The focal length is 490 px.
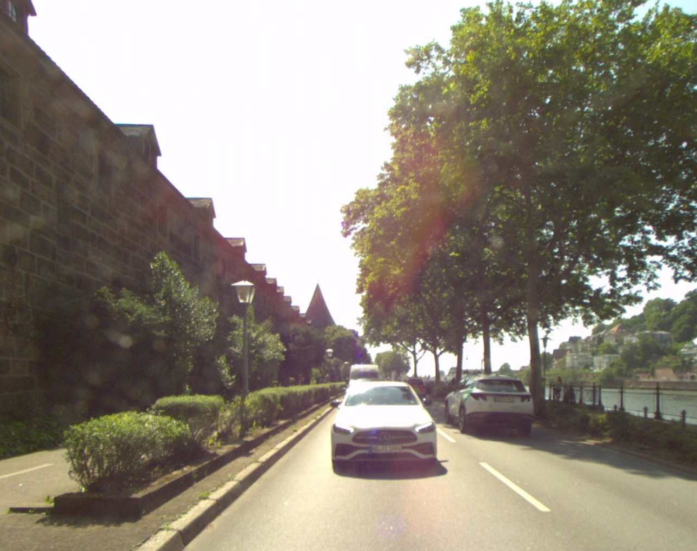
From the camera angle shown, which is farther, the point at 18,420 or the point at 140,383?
the point at 140,383

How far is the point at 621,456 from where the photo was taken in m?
9.91

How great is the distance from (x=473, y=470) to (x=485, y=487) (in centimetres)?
138

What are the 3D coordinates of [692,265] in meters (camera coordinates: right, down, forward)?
(15.43, -0.38, 22.05)

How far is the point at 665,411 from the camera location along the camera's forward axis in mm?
15960

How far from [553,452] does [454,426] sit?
4149 millimetres

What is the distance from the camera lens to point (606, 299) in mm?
34084

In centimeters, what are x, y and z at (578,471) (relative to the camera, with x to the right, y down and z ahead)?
(418, 348, 822)

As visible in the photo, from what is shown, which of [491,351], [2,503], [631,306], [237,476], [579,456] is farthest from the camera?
[491,351]

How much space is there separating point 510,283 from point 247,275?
17755 millimetres

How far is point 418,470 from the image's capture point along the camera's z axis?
26.4 ft

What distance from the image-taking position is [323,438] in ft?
41.7

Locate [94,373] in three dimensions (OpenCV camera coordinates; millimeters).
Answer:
(-6201, 2417, 12094)

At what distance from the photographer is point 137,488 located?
216 inches

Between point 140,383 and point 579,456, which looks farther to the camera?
point 140,383

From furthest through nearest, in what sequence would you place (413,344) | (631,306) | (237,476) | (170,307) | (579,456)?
(413,344), (631,306), (170,307), (579,456), (237,476)

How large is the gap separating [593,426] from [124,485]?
1143 cm

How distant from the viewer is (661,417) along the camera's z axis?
1601cm

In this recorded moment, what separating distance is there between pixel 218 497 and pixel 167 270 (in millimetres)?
11609

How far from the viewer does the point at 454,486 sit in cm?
686

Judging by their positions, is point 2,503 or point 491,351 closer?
point 2,503

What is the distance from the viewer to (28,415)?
9.57 meters

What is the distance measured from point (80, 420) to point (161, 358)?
4.24 m
